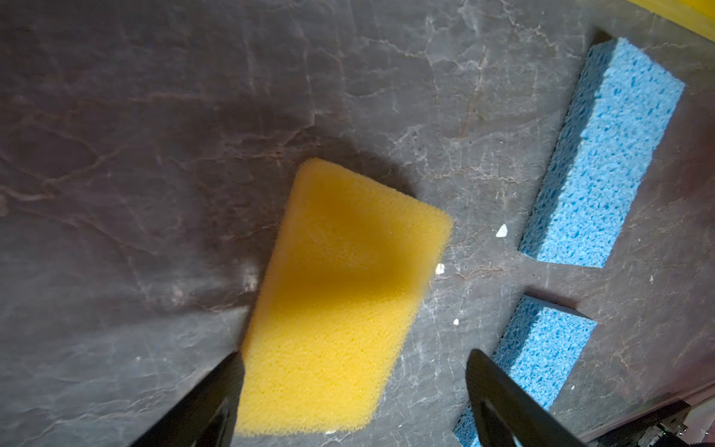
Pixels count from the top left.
Say the blue sponge seen at column 626, row 95 slides left. Does it end up farther from the gripper?
A: No B: Yes

A

Gripper fingertips to the thick yellow sponge seen at column 361, row 241, straight line: more than 0.031 meters?
A: Yes B: No

A

To move away from the blue sponge seen at column 626, row 95, should the gripper go up or down in the image?
A: down B: up

A

fingertips short of the blue sponge seen at column 626, row 95 after moving the gripper 0.04 meters forward?
A: No B: Yes

B

